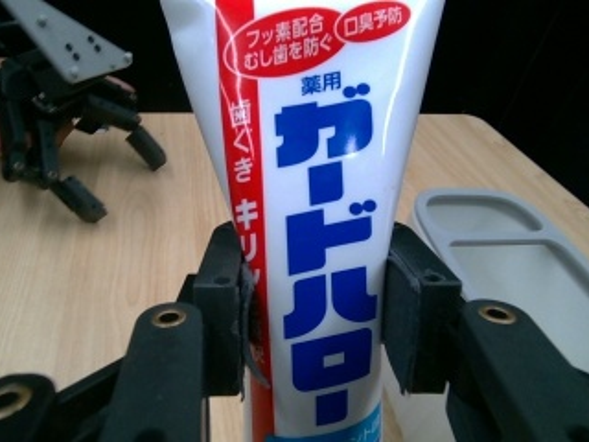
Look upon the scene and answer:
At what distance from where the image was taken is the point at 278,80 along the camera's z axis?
68 mm

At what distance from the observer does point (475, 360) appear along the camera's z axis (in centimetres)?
6.2

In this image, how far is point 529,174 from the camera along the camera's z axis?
1.554 ft

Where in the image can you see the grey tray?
(521,267)

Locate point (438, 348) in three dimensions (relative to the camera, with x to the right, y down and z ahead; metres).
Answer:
(0.026, 0.023, 0.074)

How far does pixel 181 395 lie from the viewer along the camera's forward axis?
50 millimetres

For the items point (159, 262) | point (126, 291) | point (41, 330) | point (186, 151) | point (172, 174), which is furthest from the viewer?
point (186, 151)

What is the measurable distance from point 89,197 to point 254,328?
266 mm

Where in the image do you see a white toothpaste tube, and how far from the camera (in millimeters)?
[321, 221], 76 millimeters

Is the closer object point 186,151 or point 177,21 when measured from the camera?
point 177,21

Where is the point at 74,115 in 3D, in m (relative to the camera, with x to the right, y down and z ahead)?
(-0.181, -0.087, 0.319)

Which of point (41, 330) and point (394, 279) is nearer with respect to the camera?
point (394, 279)

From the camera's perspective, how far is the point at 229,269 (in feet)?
0.247

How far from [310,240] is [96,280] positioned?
0.821ft

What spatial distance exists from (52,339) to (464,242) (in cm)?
24.4

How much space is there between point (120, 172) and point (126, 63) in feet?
0.363

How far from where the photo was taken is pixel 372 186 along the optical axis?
0.250ft

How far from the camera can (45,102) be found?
0.290 m

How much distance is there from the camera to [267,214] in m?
0.075
